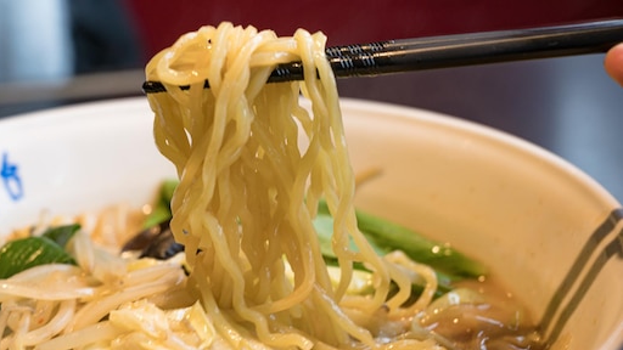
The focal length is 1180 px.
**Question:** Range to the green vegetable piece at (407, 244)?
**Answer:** 372 mm

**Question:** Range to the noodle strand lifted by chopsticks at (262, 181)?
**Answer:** 298 mm

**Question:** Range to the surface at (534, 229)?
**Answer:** 335 mm

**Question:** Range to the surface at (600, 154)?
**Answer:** 433 mm

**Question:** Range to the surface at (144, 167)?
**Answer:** 415 mm

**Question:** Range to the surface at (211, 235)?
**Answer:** 292 mm

